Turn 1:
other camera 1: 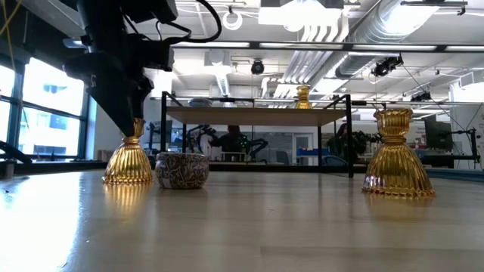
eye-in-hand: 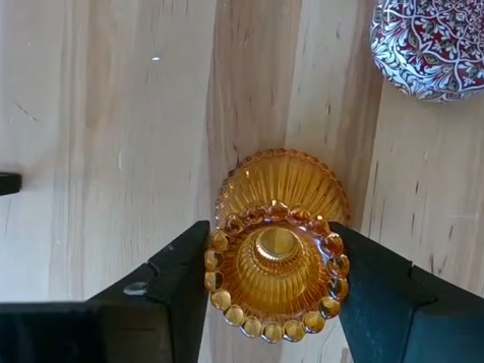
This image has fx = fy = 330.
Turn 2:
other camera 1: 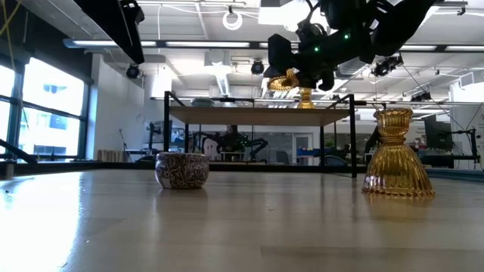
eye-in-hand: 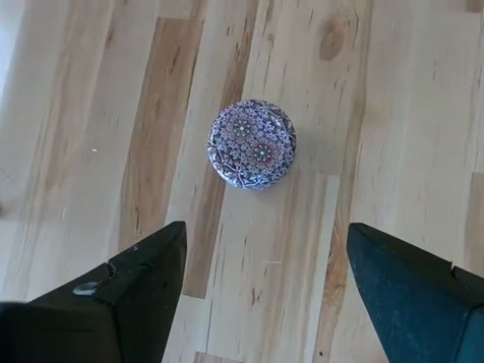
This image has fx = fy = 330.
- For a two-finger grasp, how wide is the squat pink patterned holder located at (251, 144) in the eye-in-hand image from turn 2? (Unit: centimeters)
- I'd say 6.1 cm.
